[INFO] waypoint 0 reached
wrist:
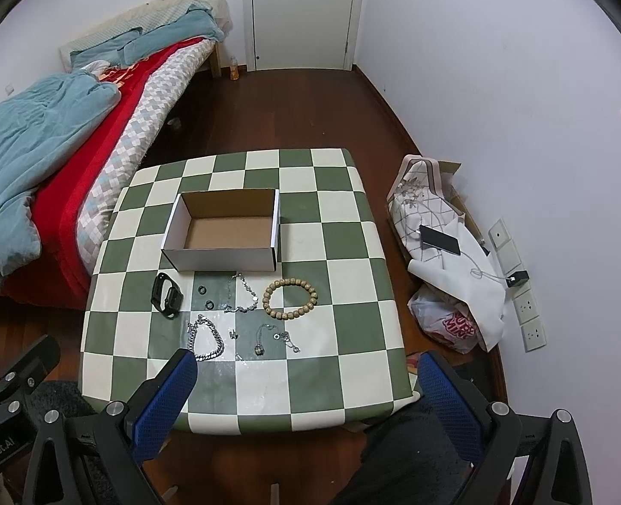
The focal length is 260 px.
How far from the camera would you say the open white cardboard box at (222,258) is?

0.386 m

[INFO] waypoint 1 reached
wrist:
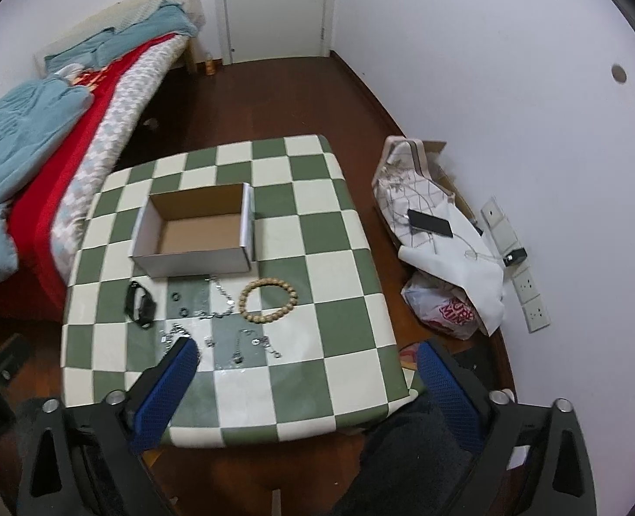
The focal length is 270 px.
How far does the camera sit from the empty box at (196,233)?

0.420 m

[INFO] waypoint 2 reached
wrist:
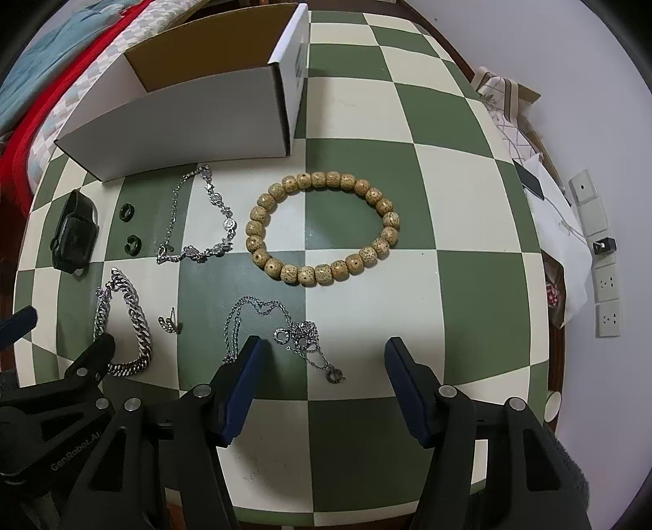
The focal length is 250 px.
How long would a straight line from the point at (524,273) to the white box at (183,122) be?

0.234 m

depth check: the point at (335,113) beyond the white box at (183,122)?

Yes

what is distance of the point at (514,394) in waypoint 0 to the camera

0.586 m

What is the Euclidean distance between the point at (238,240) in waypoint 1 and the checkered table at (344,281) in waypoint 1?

0.179 m

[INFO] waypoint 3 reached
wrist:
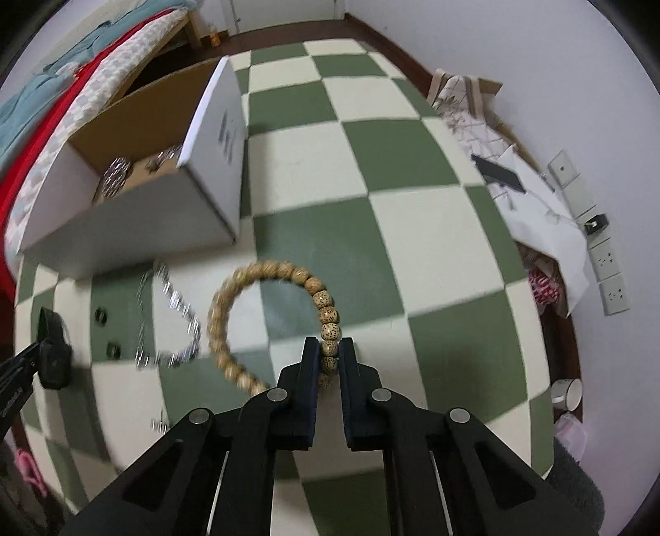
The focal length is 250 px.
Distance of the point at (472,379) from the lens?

0.121 m

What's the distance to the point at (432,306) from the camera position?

0.134 m

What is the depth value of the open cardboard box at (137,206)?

0.090 m

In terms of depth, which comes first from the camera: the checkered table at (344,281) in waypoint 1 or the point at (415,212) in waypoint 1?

The checkered table at (344,281) in waypoint 1

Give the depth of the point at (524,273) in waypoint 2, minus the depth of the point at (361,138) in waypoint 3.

-0.037 m

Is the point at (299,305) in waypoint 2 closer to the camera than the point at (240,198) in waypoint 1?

Yes

